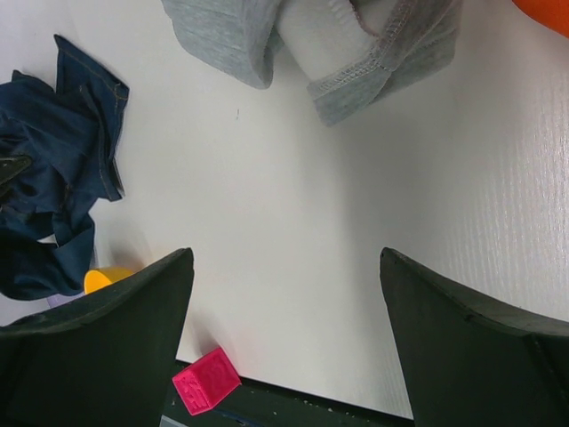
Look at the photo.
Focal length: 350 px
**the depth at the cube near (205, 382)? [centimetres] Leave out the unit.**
43.1

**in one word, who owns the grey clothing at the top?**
unknown

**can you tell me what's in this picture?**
a white table seen from between two dark gripper fingers, with a grey garment, some dark blue fabric, a pink cube, and bits of yellow and orange objects around the edges.

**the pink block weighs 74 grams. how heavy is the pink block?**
74 grams

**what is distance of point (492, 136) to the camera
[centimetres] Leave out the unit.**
22.4

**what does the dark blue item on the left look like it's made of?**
denim or similar fabric

